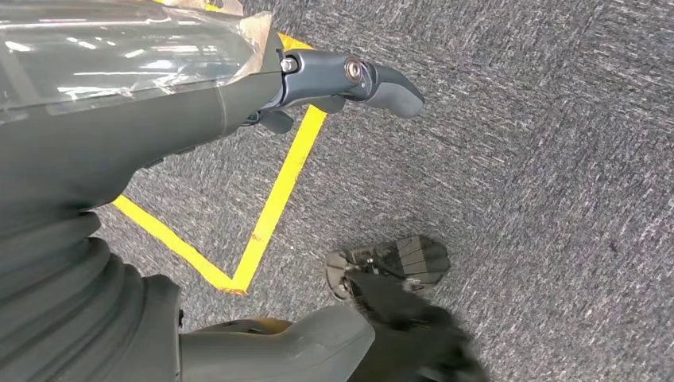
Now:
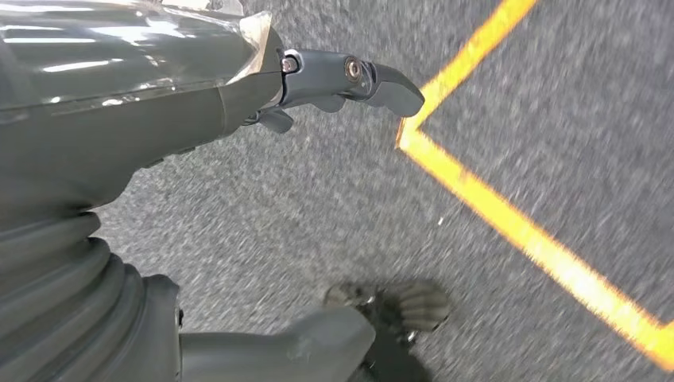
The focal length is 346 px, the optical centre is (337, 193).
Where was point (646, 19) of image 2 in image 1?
out of view
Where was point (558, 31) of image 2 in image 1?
out of view
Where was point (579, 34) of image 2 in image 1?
out of view
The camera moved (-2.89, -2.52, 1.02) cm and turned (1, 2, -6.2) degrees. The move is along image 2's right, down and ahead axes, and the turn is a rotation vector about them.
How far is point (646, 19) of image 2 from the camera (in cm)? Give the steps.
Same point in image 1: out of view, so can't triangulate
Depth by eye ~ 25.7 cm
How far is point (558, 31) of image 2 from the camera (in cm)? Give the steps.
Same point in image 1: out of view, so can't triangulate
Depth by eye ~ 27.0 cm
